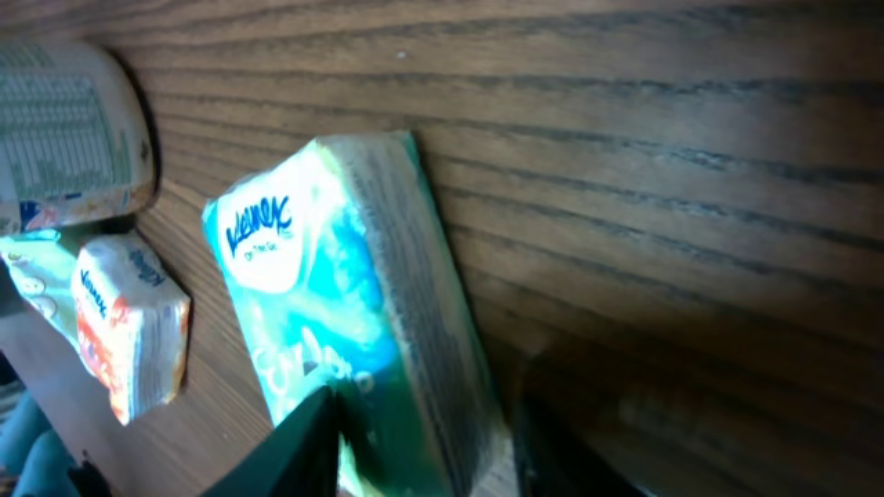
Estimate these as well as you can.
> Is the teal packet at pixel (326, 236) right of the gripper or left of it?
left
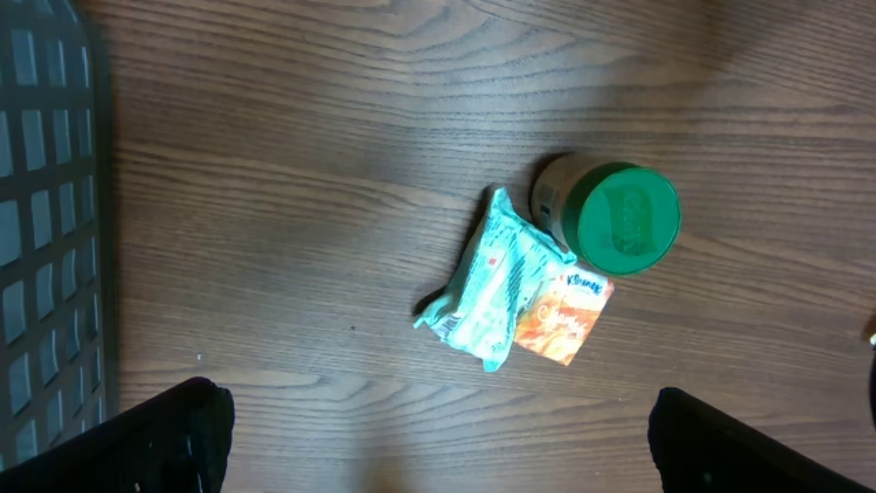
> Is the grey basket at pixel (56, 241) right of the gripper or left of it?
left
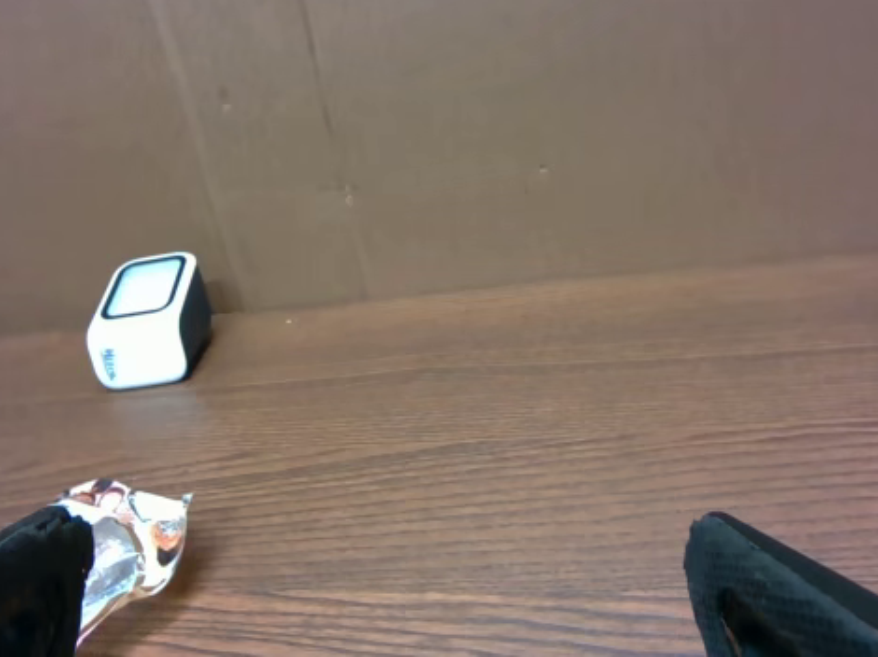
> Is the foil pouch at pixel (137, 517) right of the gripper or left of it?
left
